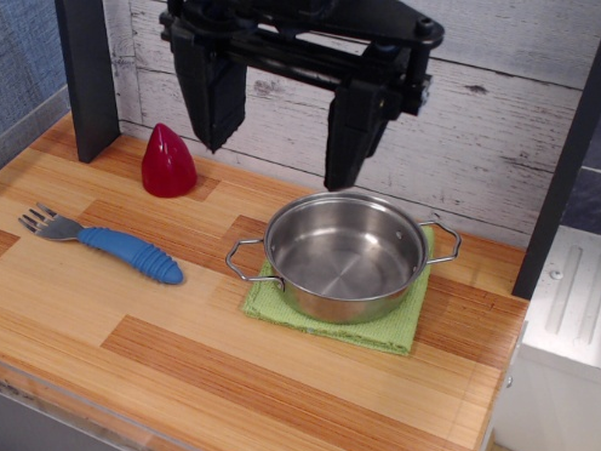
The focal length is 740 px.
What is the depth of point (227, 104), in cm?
28.8
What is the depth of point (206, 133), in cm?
28.7
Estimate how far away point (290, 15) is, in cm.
23.1
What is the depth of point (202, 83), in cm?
26.6
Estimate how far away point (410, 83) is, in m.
0.236
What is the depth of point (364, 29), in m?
0.226
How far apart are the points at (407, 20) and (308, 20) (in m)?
0.031
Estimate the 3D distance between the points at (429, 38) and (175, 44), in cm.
8.9
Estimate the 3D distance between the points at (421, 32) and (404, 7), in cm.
1.4
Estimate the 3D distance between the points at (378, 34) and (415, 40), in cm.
1.1
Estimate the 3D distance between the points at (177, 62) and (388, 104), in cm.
7.7
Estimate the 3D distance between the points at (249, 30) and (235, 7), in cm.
2.1
